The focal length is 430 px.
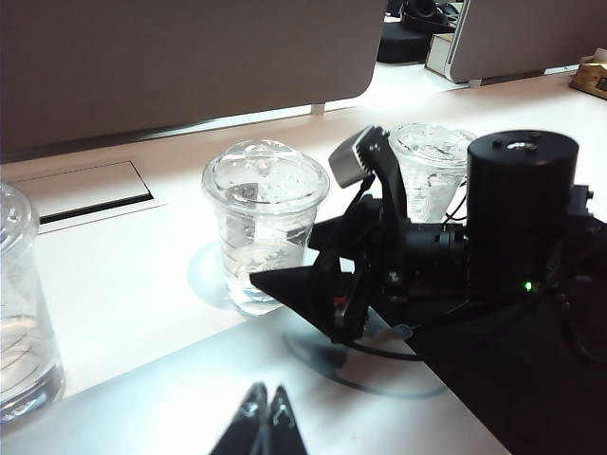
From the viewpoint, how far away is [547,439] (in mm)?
305

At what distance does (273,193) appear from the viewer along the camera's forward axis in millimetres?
315

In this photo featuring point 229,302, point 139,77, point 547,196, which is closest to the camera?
point 547,196

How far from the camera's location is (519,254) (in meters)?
0.268

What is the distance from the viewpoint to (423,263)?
0.301m

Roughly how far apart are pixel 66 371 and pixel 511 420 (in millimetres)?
324

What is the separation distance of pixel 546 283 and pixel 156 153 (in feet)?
1.578

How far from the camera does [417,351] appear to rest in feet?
1.157

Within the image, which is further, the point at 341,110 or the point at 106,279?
the point at 341,110

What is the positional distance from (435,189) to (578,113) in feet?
2.032

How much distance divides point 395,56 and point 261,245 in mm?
809

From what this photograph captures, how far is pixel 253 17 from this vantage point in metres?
0.557

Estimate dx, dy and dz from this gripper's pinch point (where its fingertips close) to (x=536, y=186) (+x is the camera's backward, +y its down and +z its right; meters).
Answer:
(-0.146, -0.062, 0.134)

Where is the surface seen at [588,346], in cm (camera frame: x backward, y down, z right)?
(-26.9, 7.3, 17.2)

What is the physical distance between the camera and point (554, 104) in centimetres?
88.5

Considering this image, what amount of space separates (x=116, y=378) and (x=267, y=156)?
19.1 centimetres

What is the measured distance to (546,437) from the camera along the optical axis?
1.003ft

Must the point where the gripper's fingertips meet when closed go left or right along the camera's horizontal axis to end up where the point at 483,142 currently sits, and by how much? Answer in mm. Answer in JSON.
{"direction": "right", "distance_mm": 114}

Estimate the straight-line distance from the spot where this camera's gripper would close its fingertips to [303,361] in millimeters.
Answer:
231

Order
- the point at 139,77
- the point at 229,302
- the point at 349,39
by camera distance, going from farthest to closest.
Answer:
1. the point at 349,39
2. the point at 139,77
3. the point at 229,302

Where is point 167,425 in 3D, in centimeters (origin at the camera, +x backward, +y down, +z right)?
(-27.1, 12.3, -9.0)

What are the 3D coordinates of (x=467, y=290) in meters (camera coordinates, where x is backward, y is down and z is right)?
(-0.298, 0.043, 0.107)

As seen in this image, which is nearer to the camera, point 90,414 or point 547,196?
point 547,196

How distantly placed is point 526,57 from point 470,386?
0.839 metres

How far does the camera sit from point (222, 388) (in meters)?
0.295

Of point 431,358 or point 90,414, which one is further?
point 431,358

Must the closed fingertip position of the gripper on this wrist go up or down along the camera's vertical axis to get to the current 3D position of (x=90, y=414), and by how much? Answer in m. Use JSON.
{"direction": "down", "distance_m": 0.079}
